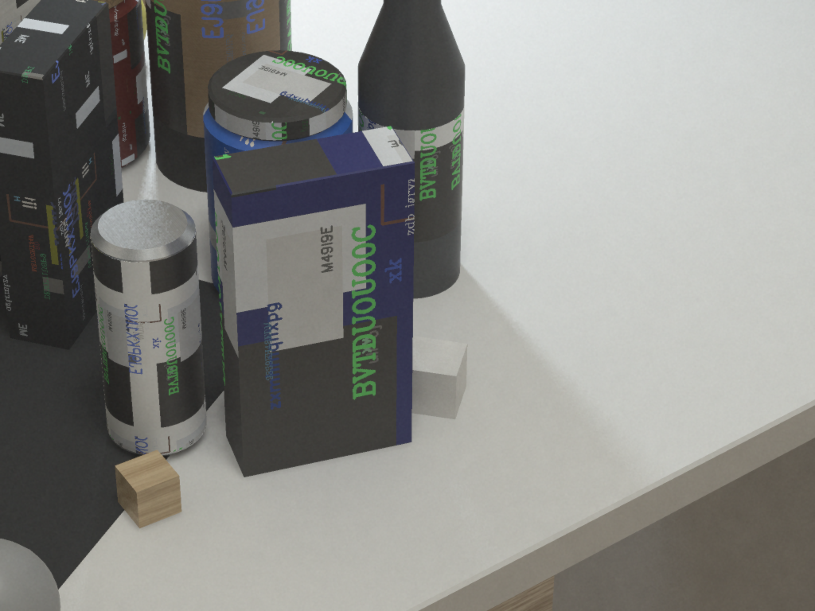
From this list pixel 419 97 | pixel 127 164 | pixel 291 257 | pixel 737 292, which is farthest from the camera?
pixel 127 164

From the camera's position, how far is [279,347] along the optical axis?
1175mm

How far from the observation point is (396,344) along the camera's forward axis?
1.199 metres

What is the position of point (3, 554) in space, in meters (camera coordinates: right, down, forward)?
(-0.187, 0.115, 1.070)

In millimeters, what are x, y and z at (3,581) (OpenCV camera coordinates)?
(-185, 126, 1060)

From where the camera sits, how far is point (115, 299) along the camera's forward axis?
116.8 centimetres

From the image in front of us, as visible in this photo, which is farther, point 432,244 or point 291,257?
point 432,244

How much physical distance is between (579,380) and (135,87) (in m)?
0.348

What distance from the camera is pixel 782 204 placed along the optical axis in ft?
4.695

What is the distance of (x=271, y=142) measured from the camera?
1261 millimetres

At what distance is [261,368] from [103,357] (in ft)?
0.285

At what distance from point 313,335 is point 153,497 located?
116 mm

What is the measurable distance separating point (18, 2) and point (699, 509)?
37.67 inches

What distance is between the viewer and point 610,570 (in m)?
2.206

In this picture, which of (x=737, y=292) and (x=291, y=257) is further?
(x=737, y=292)

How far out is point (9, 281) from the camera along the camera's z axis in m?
1.287

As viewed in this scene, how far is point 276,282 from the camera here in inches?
45.31
